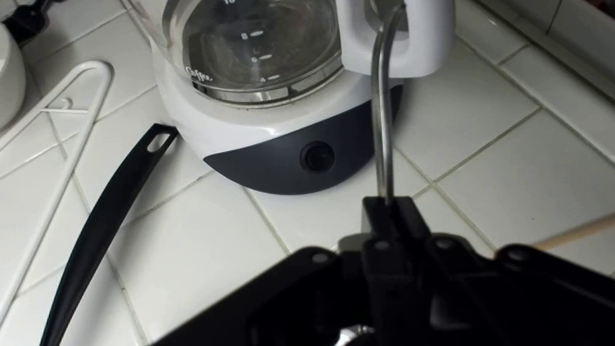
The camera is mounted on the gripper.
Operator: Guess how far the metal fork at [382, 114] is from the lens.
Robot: About 177 mm from the camera.
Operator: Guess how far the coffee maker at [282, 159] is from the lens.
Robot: About 304 mm from the camera.
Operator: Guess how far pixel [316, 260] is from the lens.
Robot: About 118 mm from the camera.
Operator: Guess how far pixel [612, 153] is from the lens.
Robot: About 301 mm from the camera.
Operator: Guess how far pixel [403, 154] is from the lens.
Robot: About 328 mm from the camera.
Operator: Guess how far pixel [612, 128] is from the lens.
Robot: About 309 mm from the camera.
